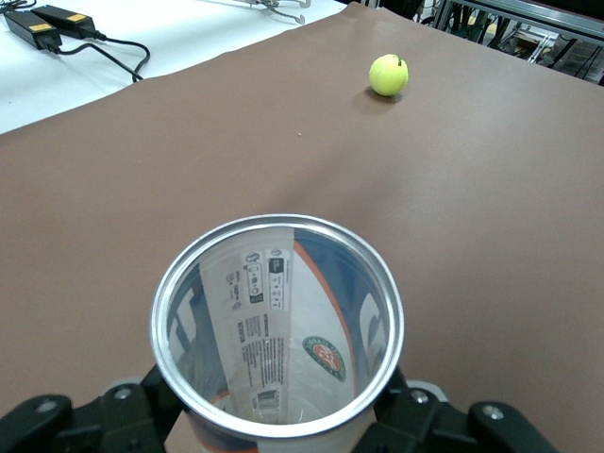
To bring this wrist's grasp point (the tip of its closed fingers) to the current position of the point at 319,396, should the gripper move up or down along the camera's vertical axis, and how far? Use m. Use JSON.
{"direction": "down", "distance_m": 0.024}

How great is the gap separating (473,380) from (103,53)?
2.409 ft

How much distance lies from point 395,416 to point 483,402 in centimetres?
2.8

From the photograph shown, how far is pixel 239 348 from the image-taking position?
169 millimetres

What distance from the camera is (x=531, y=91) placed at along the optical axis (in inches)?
29.01

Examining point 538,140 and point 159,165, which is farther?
point 538,140

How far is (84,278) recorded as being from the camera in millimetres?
333

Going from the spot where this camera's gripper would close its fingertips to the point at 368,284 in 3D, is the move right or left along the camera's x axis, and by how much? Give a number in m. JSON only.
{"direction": "right", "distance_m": 0.034}

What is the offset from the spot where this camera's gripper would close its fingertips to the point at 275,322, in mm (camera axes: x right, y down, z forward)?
(-3, -20, 3)

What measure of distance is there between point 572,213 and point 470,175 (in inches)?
5.42

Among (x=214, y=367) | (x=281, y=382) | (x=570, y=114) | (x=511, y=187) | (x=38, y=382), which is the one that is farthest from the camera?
(x=570, y=114)

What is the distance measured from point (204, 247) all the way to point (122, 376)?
0.212 m

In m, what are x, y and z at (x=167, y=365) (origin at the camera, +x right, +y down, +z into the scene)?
(-0.040, 0.039, 0.106)

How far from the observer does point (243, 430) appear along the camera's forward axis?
0.095 m

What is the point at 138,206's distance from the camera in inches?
15.82

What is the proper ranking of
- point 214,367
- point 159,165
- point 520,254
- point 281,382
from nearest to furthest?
point 214,367, point 281,382, point 520,254, point 159,165

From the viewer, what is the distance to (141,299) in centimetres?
32.5

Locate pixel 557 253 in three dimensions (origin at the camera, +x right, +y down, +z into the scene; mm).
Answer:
(298, 27, 427)

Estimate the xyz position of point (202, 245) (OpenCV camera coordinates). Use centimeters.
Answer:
(-3.7, 0.5, 13.1)

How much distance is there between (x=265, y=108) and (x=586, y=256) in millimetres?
475

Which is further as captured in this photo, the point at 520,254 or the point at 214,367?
the point at 520,254

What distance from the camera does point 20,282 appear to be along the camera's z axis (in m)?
0.323

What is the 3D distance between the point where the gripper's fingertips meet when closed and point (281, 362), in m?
0.020

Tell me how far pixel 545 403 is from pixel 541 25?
58.11 inches

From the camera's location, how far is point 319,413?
0.193 meters

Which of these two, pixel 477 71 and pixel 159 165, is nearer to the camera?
pixel 159 165

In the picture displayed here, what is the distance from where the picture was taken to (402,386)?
0.120m
